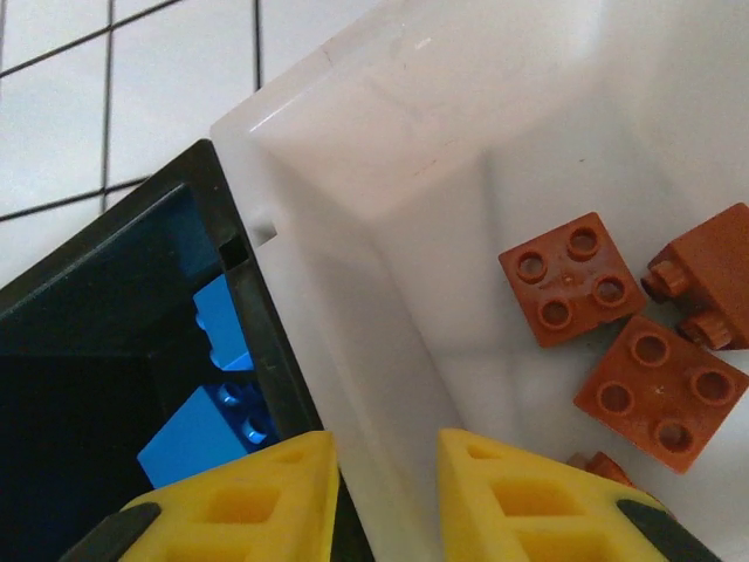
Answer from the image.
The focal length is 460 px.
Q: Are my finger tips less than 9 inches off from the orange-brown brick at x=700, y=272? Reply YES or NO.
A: YES
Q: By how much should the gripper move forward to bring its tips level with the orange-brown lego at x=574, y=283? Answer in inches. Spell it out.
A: Two inches
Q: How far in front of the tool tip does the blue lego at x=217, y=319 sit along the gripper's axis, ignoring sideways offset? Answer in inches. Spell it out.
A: Three inches
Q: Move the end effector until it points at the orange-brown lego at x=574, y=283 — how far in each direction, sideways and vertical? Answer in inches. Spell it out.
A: Two inches right, one inch up
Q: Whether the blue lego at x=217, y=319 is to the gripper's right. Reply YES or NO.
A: NO
